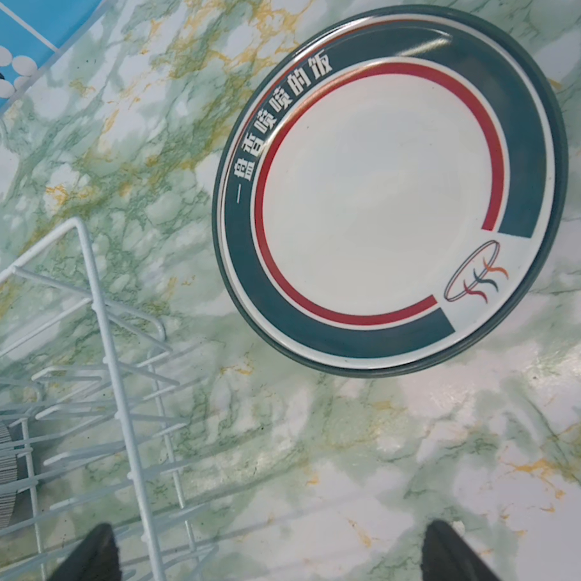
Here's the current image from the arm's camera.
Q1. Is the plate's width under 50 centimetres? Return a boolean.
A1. True

